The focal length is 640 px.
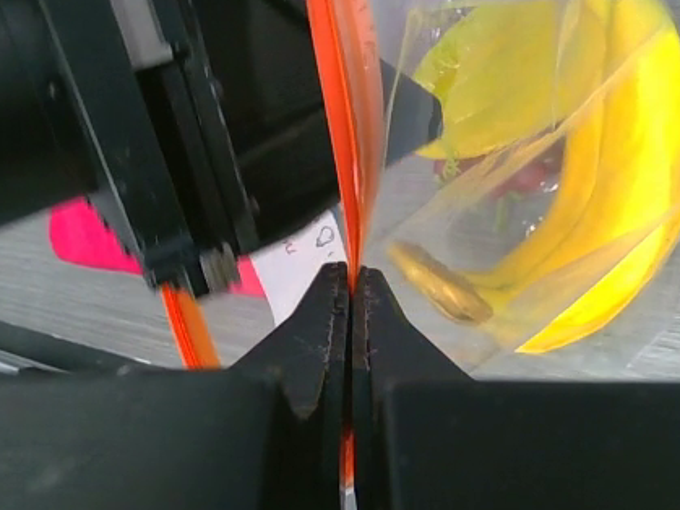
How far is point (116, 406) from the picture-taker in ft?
0.115

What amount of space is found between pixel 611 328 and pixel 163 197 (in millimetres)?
286

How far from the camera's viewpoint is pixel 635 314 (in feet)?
1.089

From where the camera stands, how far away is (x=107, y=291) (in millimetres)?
530

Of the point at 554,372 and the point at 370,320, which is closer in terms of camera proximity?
the point at 370,320

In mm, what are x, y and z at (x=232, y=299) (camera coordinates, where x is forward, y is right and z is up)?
(464, -76, -31)

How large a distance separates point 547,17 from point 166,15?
0.216 m

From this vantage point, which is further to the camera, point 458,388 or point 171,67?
point 171,67

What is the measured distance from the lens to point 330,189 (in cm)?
16.1

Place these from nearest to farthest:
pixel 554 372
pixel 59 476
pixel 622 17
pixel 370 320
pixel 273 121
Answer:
1. pixel 59 476
2. pixel 370 320
3. pixel 273 121
4. pixel 622 17
5. pixel 554 372

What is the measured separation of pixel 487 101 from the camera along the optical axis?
0.282 metres

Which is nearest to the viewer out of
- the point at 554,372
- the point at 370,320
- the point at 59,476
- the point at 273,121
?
the point at 59,476

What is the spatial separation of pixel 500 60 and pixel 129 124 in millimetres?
208

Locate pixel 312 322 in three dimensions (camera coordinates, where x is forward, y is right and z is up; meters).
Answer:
(0.104, -0.004, -0.011)

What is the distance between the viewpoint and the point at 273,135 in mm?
151

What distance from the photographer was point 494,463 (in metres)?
0.033

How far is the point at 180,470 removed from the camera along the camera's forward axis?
1.30 inches

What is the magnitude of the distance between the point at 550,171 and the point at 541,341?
85mm

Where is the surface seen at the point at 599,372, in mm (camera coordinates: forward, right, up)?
(346, 142, -64)

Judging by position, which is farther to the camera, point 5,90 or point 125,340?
point 125,340

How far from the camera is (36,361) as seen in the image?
1.944ft

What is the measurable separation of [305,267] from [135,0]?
0.273 metres

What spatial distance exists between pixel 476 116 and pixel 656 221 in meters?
0.091
